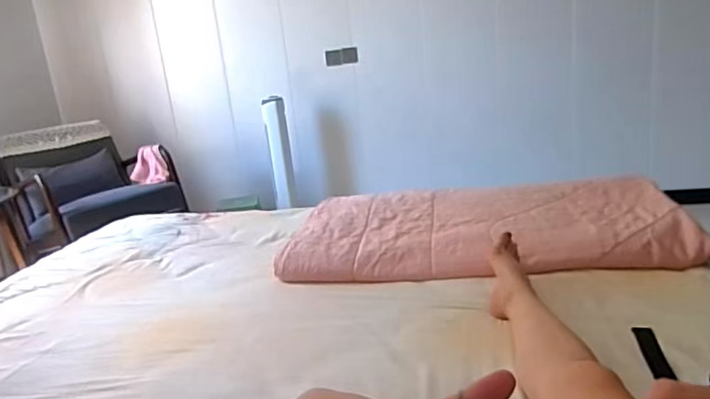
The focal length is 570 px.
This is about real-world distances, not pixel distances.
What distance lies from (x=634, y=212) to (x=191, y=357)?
1023mm

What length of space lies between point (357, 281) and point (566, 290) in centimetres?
44.0

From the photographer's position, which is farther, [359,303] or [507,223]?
[507,223]

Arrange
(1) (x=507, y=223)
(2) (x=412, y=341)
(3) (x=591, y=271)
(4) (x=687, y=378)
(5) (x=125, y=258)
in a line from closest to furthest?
(4) (x=687, y=378), (2) (x=412, y=341), (3) (x=591, y=271), (1) (x=507, y=223), (5) (x=125, y=258)

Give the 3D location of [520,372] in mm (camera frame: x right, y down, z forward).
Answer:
(253, 266, 863)

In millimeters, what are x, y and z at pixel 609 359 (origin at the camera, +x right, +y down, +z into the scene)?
(404, 255, 896)

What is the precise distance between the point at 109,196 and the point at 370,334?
208.0cm

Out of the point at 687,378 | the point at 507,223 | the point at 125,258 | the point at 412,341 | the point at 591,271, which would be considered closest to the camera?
the point at 687,378

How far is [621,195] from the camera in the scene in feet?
4.673

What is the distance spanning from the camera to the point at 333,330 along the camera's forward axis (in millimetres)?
1079

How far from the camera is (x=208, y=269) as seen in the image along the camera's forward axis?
1429 mm

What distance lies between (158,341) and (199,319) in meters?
0.098

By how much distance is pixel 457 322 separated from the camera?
1.050 metres

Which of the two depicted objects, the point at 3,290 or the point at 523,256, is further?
the point at 3,290

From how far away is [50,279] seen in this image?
147.8 centimetres

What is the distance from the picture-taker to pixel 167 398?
924 mm

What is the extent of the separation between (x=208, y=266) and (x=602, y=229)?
3.093 ft

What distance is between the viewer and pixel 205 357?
1021 mm

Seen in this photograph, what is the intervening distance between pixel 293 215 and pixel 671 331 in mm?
1126

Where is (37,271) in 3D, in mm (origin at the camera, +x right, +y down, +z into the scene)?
(-868, 197, 1545)

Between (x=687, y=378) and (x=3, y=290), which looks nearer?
(x=687, y=378)

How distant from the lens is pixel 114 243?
1695mm

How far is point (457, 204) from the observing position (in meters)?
1.507
